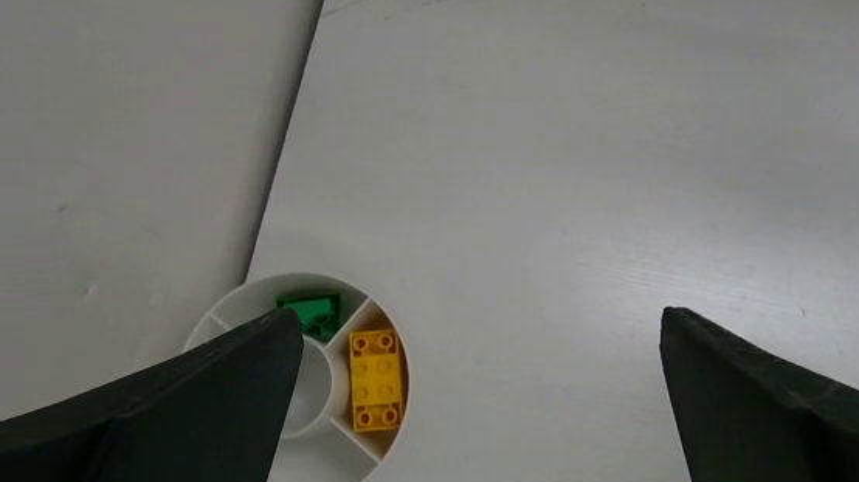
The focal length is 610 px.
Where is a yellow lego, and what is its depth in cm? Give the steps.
Pixel: (377, 380)
Opposite edges: (374, 330), (378, 429)
Apparent size = √((378 - 374)² + (429 - 330)²) = 99 px
Physical size ≈ 6.4 cm
Depth = focal length · physical size / apparent size = 610 · 6.4 / 99 = 39.4 cm
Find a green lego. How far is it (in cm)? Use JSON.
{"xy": [318, 310], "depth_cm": 41.9}
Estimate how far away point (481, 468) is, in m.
0.456
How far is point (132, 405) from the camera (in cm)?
8.7
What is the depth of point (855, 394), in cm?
8.7
